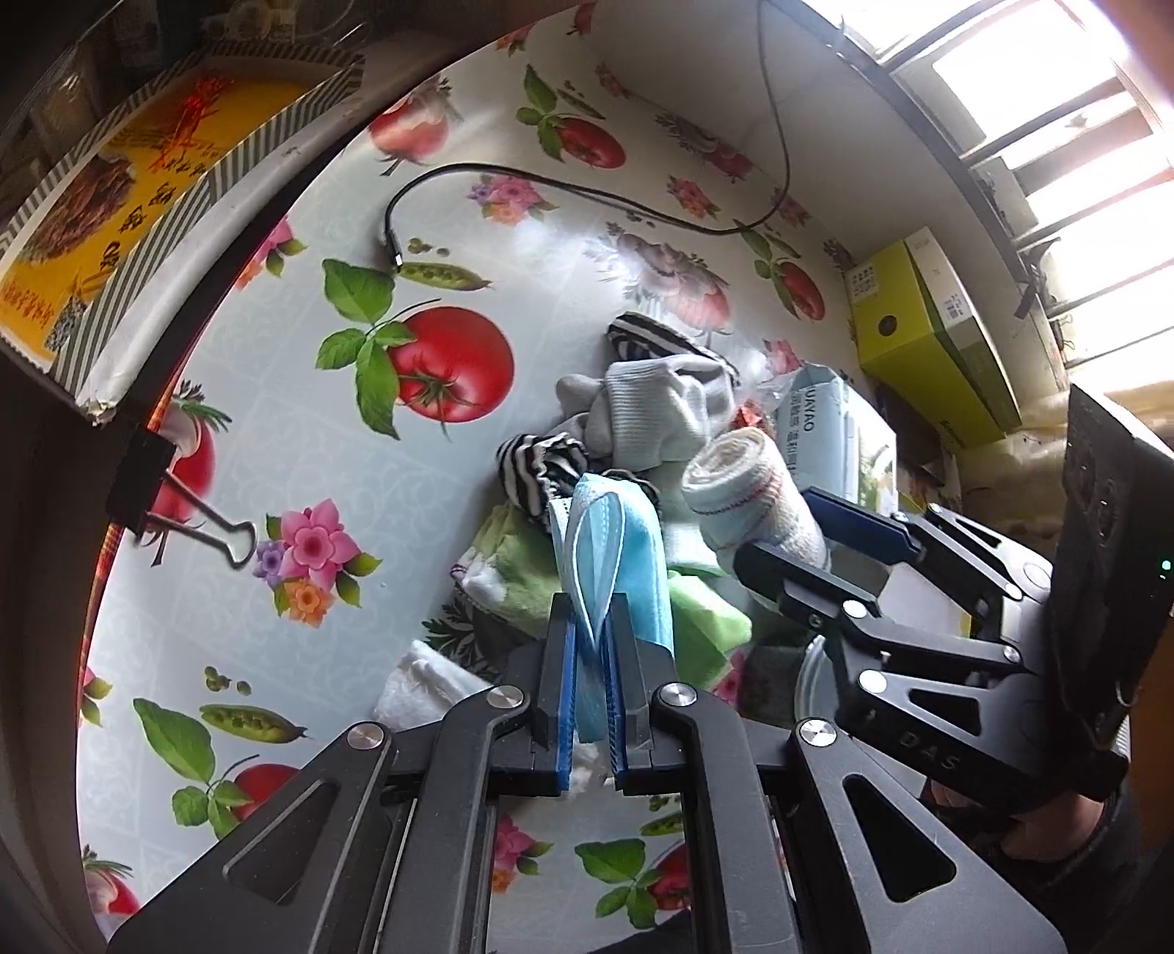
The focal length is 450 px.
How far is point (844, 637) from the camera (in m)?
0.114
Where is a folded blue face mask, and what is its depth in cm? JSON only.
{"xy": [625, 535], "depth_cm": 13.5}
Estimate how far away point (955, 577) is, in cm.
13.5
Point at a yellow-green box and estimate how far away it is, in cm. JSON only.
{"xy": [925, 344], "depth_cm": 33.2}
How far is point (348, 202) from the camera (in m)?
0.198
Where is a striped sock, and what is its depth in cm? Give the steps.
Pixel: (543, 461)
Edge pixels: (515, 504), (560, 432)
Size in the image = √((560 - 515)² + (504 - 432)²) = 85 px
Actual size ≈ 3.6 cm
Distance from the camera = focal length · actual size / size in the image = 450 · 3.6 / 85 = 19.1 cm
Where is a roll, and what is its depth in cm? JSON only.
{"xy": [750, 484], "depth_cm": 14.7}
